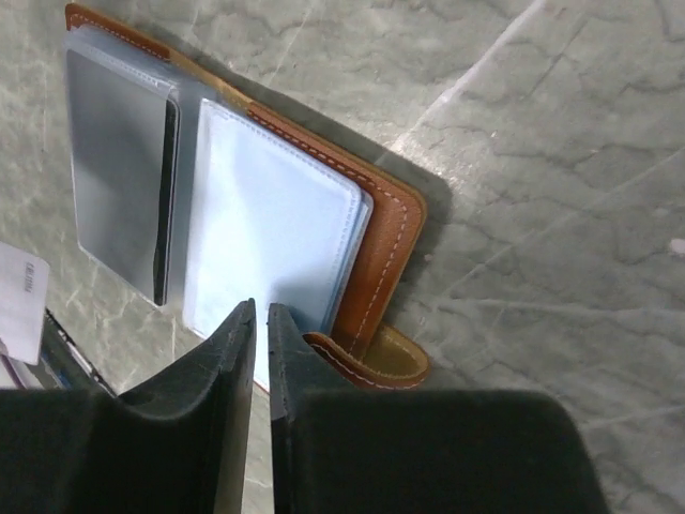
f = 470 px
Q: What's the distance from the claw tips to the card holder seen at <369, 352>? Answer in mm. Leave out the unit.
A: 38
